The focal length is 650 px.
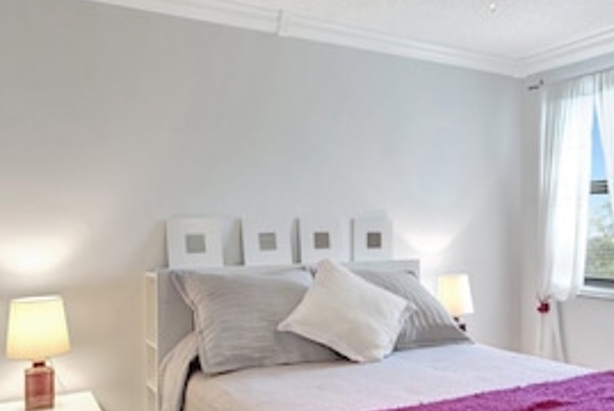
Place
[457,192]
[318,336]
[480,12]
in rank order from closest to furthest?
[318,336], [480,12], [457,192]

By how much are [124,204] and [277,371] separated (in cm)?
120

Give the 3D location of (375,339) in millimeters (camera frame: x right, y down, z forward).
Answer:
(323, 605, 2909)

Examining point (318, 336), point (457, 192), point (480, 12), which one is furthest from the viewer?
point (457, 192)

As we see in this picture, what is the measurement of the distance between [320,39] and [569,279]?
2.15 m

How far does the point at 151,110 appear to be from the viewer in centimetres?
349

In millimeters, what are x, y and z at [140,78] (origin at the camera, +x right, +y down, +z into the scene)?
(-778, -617, 3481)

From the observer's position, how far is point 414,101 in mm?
4164

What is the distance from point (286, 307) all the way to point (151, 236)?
84cm

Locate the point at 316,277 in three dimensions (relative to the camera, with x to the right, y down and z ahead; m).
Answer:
(0.07, 0.35, 3.17)

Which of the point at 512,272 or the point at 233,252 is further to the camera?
the point at 512,272

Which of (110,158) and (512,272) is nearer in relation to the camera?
(110,158)

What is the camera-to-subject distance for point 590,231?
12.8ft

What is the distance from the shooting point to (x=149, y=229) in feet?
11.3

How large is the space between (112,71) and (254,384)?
174 centimetres

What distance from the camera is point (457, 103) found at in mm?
4312

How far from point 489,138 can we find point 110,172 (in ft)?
8.02

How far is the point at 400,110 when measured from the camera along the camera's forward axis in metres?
4.12

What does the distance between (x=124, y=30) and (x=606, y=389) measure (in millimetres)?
2763

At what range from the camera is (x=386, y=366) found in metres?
2.76

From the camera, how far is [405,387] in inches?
94.8

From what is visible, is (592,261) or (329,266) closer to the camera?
(329,266)

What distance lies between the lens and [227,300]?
118 inches
